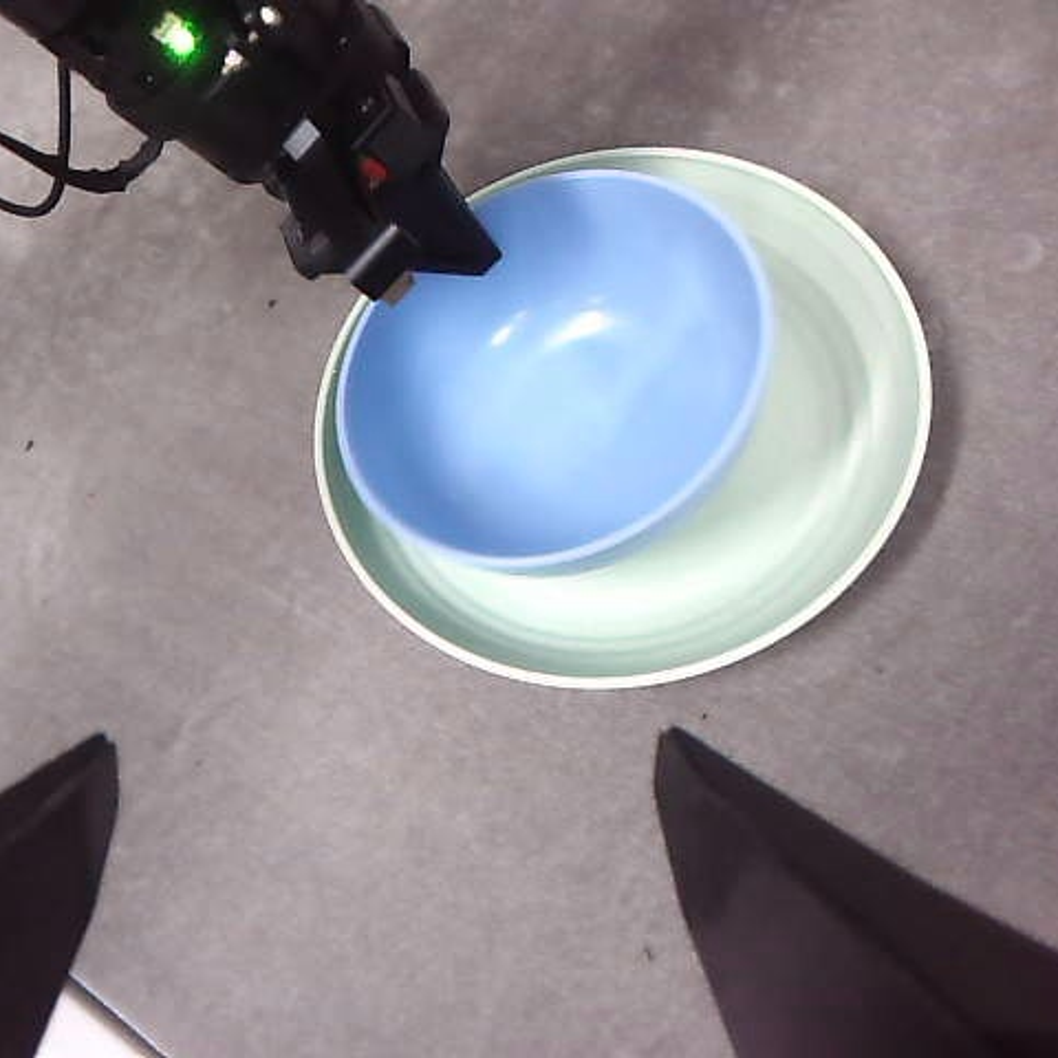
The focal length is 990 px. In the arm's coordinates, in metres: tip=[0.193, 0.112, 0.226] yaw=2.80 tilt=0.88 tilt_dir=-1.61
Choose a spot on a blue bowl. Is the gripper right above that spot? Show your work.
Blue bowl: at (541, 408)
Where the gripper would land: (616, 917)
Gap right in the image ≈ -0.009 m
Gap up in the image ≈ 0.171 m
Image right, in the arm's axes = (cos(yaw), sin(yaw)) = (cos(2.80), sin(2.80)) = (-0.942, 0.335)
Image up, in the arm's axes = (-sin(yaw), cos(yaw)) = (-0.335, -0.942)
Move = gap right * image right + gap up * image up = -0.009 * (-0.942, 0.335) + 0.171 * (-0.335, -0.942) = (-0.049, -0.164) m
Goal = tip + move = (0.193, 0.112) + (-0.049, -0.164) = (0.144, -0.052) m
Length of the move = sqrt((-0.049)^2 + (-0.164)^2) = 0.171 m
Lined up (within 0.02 m)? 0.171 >= 0.02, so no
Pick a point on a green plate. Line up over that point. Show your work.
Green plate: at (816, 494)
Where the gripper would land: (616, 917)
Gap right in the image ≈ 0.076 m
Gap up in the image ≈ 0.126 m
Image right, in the arm's axes = (cos(yaw), sin(yaw)) = (cos(2.80), sin(2.80)) = (-0.942, 0.335)
Image up, in the arm's axes = (-sin(yaw), cos(yaw)) = (-0.335, -0.942)
Move = gap right * image right + gap up * image up = 0.076 * (-0.942, 0.335) + 0.126 * (-0.335, -0.942) = (-0.114, -0.093) m
Goal = tip + move = (0.193, 0.112) + (-0.114, -0.093) = (0.079, 0.019) m
Length of the move = sqrt((-0.114)^2 + (-0.093)^2) = 0.147 m
Lined up before moving (within 0.02 m)? 0.147 >= 0.02, so no
